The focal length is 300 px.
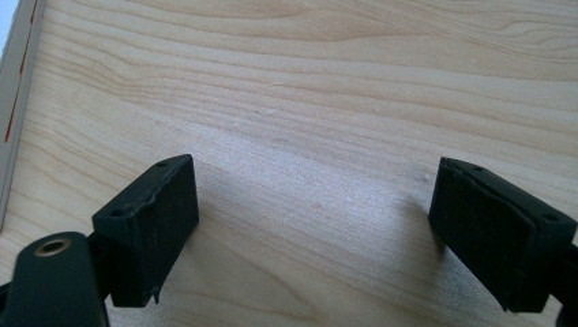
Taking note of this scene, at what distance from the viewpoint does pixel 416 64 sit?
0.133 m

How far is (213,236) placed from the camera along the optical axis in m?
0.098

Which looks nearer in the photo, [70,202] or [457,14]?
[70,202]

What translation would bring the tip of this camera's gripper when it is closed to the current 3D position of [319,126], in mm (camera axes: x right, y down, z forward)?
(4, -21, 5)

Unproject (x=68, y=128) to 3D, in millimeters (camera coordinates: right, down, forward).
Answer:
(-87, -14, 117)

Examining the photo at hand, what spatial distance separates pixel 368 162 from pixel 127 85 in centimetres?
10.6

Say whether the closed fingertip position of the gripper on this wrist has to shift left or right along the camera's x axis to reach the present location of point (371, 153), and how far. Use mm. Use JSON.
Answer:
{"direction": "right", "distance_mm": 23}

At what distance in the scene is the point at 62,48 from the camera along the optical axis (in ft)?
0.449

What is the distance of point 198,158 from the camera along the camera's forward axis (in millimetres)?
111

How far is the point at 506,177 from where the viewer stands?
0.353 ft

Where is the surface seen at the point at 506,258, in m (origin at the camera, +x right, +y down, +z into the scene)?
(0.047, 0.021, 0.064)

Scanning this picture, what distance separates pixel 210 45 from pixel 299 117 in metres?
0.058

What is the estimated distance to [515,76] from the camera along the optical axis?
13.0 cm

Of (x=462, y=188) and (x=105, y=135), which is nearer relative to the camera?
(x=462, y=188)

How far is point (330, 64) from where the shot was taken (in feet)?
0.436

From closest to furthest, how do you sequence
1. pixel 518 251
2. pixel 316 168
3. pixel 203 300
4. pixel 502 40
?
pixel 518 251 < pixel 203 300 < pixel 316 168 < pixel 502 40

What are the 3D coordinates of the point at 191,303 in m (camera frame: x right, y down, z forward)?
(-0.029, 0.042, 0.089)

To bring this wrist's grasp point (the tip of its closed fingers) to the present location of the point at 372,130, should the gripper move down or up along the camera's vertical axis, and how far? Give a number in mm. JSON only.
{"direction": "up", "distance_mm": 20}

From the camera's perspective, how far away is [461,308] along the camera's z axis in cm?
8.8

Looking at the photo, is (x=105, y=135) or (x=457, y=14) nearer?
(x=105, y=135)

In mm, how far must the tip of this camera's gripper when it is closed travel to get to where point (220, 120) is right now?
44

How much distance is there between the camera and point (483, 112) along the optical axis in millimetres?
121

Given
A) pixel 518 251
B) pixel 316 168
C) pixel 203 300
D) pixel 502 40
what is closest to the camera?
pixel 518 251

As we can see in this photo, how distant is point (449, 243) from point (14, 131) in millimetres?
159

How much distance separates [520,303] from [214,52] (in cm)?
13.7

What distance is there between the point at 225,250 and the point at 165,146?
47 mm

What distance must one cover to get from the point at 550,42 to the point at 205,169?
0.169 m
